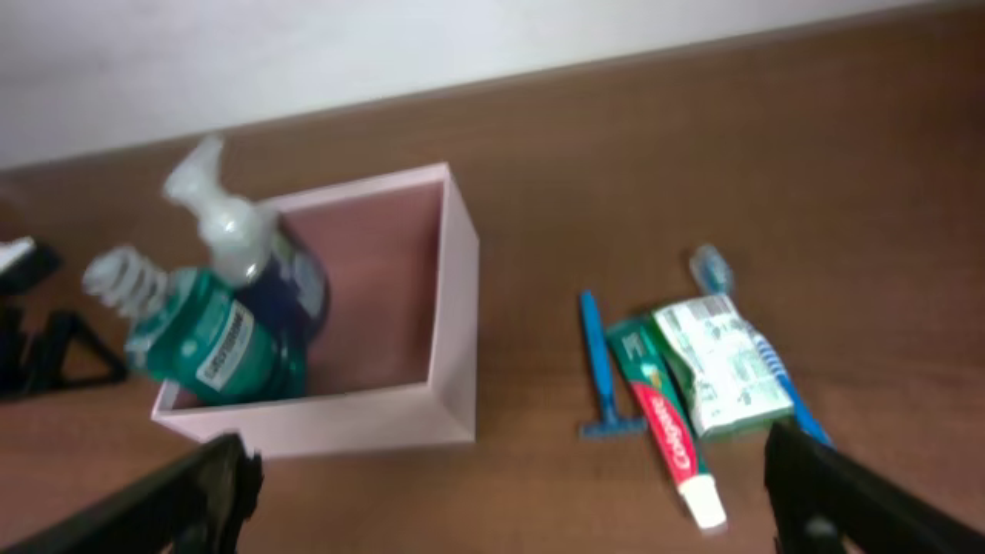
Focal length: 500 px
Input: I'd like to know the width of the green packet located at (x=736, y=399). Spell it out.
Output: five centimetres
Input: How long do you think the green packet located at (x=736, y=399) is? Spell it out.
Output: nine centimetres
Input: what is distance of the green packet located at (x=736, y=399) to the camera
Spell it out.
Output: twenty-nine centimetres
